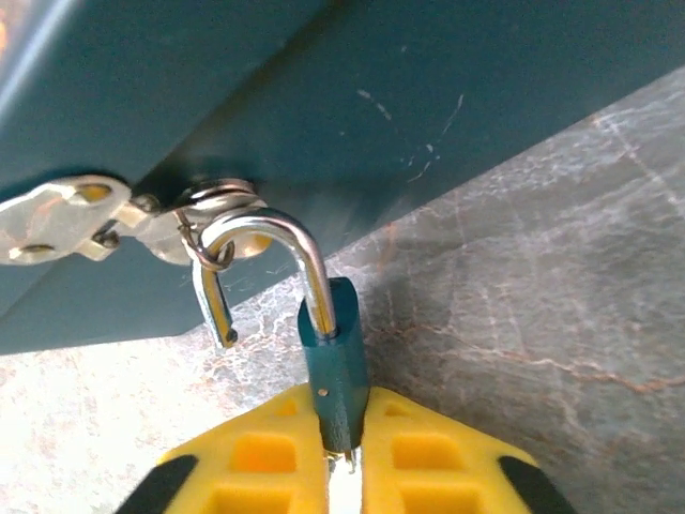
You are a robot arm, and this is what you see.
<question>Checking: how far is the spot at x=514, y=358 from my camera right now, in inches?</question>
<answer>3.1 inches</answer>
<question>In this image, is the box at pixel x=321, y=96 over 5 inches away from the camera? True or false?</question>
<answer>False</answer>
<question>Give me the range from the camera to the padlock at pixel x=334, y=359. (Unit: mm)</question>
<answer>74 millimeters</answer>
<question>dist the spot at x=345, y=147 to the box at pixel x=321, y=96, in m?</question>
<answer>0.013 meters</answer>
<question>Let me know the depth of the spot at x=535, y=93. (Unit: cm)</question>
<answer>6.5 centimeters</answer>
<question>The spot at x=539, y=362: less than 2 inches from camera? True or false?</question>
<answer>False</answer>
